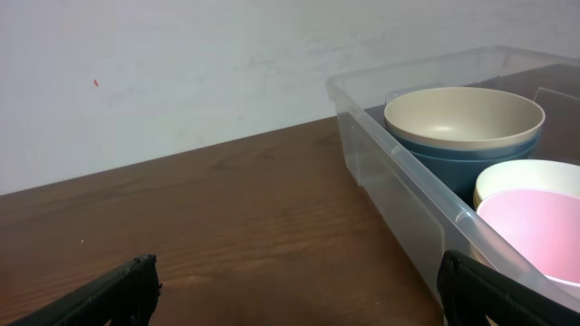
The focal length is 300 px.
Please report the distance between the lens and the pink cup. Reply in plain English. Looks like 201 mm.
Where in the image do you see a cream bowl, and how far from the camera (in mm)? (464, 115), 406 mm
Which is the more distant of point (350, 209) and point (226, 160)? Reply in plain English. Point (226, 160) sits farther back.
Report the depth value at the white wall at pixel (181, 62). Reply in plain English. 523 mm, roughly.
Which is the more distant of point (120, 88) and point (535, 172)? Reply in plain English. Point (120, 88) is the farther one.
